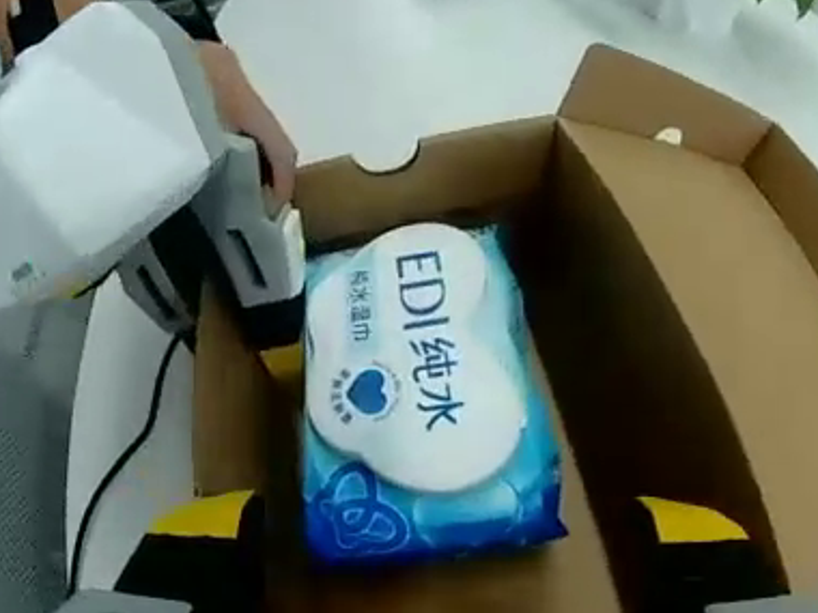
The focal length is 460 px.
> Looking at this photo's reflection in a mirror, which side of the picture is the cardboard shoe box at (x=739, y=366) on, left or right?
left
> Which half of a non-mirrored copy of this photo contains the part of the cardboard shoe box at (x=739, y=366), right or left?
right
